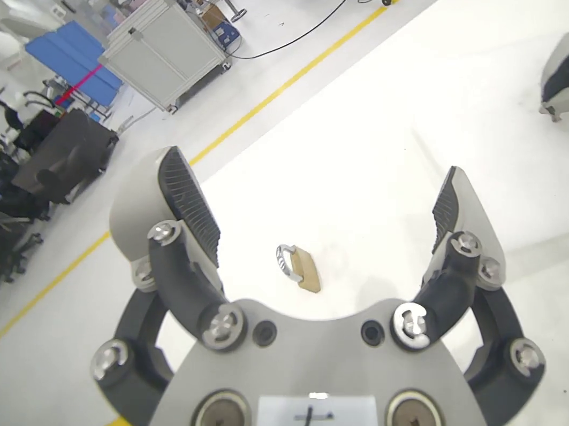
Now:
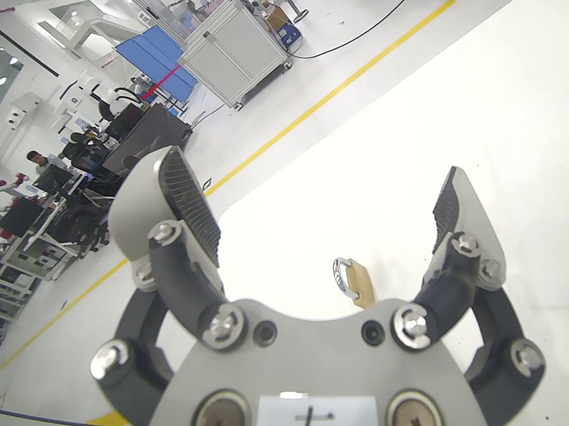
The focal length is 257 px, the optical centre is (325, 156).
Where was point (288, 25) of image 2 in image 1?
[225, 24]
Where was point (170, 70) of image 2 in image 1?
[89, 70]
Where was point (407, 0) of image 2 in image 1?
[343, 5]
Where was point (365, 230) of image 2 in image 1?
[308, 218]
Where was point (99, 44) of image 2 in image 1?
[4, 42]
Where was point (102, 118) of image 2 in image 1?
[9, 127]
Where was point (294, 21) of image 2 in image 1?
[231, 20]
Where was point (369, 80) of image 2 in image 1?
[311, 81]
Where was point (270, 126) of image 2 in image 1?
[210, 129]
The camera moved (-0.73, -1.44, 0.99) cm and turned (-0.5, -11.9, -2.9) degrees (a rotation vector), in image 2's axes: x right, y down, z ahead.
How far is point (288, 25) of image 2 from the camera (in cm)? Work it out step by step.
In image 1: (225, 24)
Lens distortion: small
Corrected for the turn = (225, 24) rotated by (0.5, 11.9, 2.9) degrees = (289, 25)
Disparity in x = 289 - 288 = 1 px, too small to triangulate
Depth by eye: about 354.7 cm
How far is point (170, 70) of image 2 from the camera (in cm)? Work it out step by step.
In image 1: (89, 70)
Lens distortion: too large to triangulate
Depth by eye: about 656.3 cm
